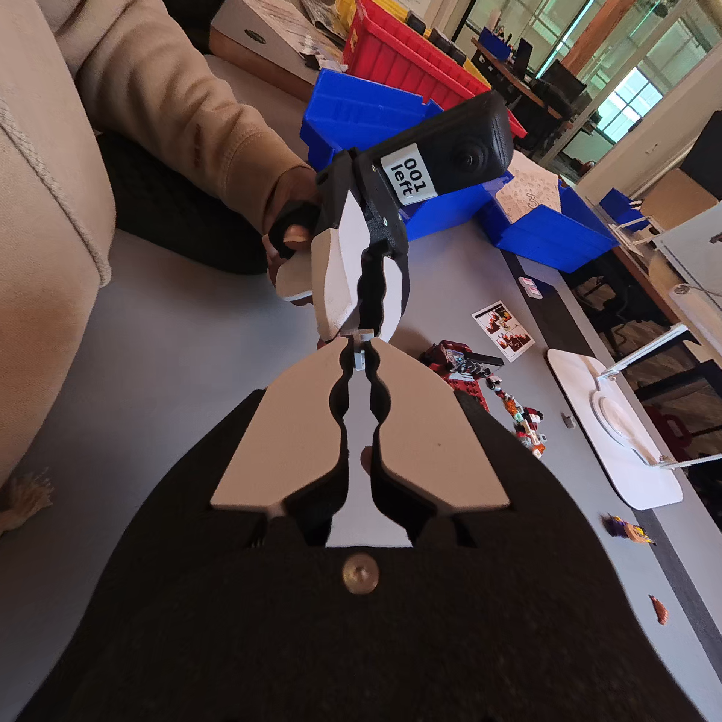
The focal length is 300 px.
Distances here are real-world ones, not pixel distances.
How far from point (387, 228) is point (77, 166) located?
0.586 ft

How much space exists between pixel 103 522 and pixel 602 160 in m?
5.735

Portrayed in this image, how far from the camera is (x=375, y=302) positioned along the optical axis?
183 mm

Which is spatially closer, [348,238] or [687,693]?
[348,238]

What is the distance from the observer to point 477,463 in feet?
0.237

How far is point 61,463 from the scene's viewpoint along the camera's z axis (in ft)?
0.526

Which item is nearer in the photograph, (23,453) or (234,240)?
(23,453)

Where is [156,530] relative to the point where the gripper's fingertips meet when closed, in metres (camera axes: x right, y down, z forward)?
(-0.040, 0.041, -0.085)

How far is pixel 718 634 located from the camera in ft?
1.025

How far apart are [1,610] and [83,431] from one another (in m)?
0.079

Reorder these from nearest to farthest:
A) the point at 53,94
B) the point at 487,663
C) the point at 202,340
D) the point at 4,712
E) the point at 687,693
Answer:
the point at 487,663
the point at 4,712
the point at 53,94
the point at 202,340
the point at 687,693

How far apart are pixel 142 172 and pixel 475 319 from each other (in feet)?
1.306

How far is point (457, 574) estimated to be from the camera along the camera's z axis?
0.049m

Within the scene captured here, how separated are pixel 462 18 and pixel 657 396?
15.415ft

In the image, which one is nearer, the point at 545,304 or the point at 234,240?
the point at 234,240

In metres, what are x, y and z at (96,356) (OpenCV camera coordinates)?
(-0.169, -0.003, 0.194)

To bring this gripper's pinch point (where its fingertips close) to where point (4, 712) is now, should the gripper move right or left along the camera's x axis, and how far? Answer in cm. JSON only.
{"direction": "left", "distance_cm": 13.7}

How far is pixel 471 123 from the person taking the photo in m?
0.174

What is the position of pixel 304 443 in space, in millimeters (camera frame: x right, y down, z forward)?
(-14, 21, 77)

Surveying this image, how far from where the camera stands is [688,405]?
2.698 metres

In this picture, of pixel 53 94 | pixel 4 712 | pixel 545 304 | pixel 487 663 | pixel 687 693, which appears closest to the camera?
pixel 487 663

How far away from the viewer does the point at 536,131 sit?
2816 millimetres

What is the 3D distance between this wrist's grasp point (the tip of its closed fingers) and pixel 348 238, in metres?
0.057

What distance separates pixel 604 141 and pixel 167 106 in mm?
6625

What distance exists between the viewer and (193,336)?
9.02 inches

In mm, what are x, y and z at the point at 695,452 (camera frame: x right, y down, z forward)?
(2509, 684, 2272)

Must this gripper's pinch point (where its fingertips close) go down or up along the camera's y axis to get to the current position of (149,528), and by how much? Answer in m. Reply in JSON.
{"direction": "down", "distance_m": 0.041}
